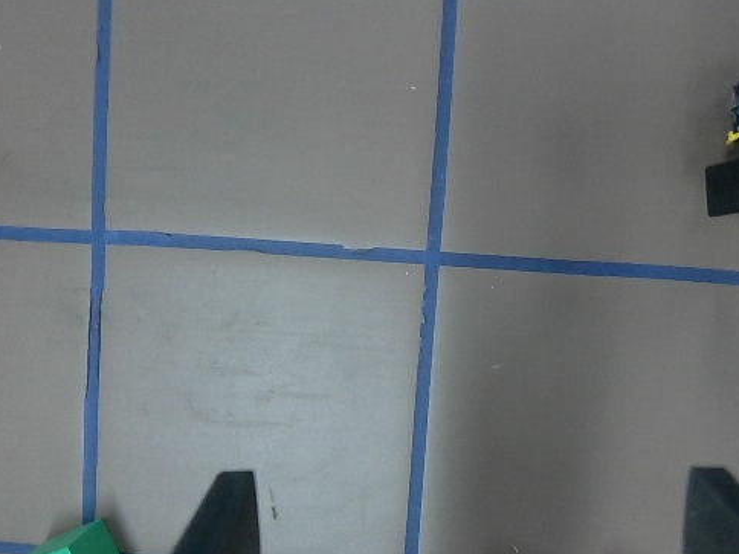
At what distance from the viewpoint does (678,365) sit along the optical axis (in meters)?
0.48

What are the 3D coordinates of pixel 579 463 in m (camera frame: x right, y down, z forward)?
(0.149, 0.133, 0.495)

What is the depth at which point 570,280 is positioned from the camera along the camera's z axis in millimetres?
491

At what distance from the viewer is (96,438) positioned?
531 millimetres

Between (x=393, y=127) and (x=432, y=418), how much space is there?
207 millimetres

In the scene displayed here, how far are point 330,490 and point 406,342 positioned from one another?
122mm

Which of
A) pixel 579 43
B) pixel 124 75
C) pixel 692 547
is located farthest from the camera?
pixel 124 75

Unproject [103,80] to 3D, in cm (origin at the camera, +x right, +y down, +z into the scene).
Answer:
(-18.5, -13.7, 51.7)

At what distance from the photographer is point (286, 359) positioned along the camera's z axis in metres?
0.51

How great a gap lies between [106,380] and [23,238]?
11.7cm

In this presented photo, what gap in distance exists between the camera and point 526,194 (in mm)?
491

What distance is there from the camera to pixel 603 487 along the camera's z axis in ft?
1.62

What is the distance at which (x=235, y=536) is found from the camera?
0.421 ft

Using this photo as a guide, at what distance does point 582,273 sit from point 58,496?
41.4 centimetres

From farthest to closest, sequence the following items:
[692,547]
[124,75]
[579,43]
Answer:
[124,75] > [579,43] > [692,547]

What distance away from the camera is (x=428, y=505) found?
508mm

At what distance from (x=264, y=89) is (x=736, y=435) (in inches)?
16.11

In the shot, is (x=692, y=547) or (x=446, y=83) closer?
(x=692, y=547)

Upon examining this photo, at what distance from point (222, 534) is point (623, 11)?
46.5 cm

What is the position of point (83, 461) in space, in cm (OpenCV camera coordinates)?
(-21.0, 13.6, 53.3)

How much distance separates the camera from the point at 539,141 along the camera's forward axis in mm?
488

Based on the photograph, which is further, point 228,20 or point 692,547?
point 228,20

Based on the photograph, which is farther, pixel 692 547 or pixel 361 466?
pixel 361 466
